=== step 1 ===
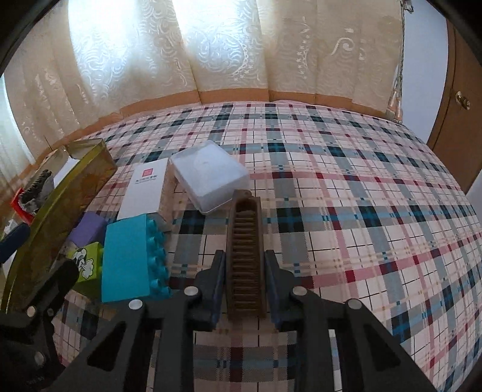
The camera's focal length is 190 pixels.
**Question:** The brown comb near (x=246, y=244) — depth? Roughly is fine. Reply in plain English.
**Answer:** Close to 0.12 metres.

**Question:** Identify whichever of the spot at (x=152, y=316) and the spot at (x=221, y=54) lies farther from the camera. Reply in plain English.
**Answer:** The spot at (x=221, y=54), by depth.

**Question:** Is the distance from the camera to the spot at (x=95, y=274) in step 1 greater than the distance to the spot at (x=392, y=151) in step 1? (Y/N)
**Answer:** N.

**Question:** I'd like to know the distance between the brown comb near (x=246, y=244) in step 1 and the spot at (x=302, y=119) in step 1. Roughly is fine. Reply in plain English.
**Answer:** Straight line: 0.26 metres.

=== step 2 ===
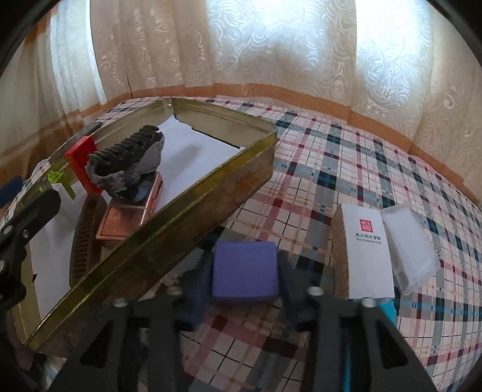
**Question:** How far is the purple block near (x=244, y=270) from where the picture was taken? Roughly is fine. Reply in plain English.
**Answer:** Estimated at 0.10 metres.

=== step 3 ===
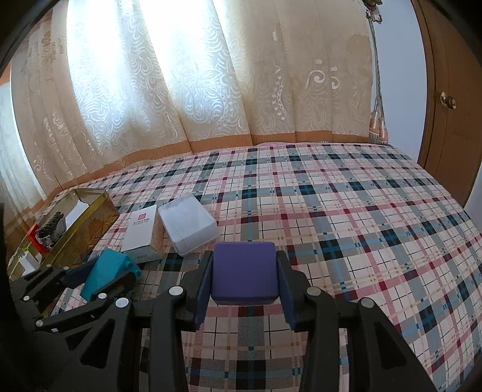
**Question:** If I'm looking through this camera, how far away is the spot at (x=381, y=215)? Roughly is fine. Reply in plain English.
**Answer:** The spot at (x=381, y=215) sits about 0.19 metres away.

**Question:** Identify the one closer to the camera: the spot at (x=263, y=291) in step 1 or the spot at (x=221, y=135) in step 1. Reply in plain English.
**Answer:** The spot at (x=263, y=291) in step 1 is closest.

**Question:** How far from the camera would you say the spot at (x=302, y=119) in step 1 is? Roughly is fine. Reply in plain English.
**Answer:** Somewhere near 0.28 metres.

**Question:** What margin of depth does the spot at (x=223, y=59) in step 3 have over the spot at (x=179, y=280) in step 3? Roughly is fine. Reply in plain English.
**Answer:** 0.11 metres farther.

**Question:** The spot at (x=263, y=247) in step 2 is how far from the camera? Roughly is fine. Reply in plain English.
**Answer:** That's 0.11 metres.

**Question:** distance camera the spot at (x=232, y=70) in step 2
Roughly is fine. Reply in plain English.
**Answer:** I'd say 0.29 metres.

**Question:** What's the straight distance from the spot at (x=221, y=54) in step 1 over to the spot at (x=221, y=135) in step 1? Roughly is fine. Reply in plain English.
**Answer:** 0.18 metres

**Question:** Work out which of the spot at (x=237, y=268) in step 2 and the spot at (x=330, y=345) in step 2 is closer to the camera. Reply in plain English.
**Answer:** I'd say the spot at (x=330, y=345) in step 2.

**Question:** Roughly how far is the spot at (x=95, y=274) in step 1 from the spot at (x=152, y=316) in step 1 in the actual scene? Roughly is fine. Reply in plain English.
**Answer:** The distance is about 0.07 metres.

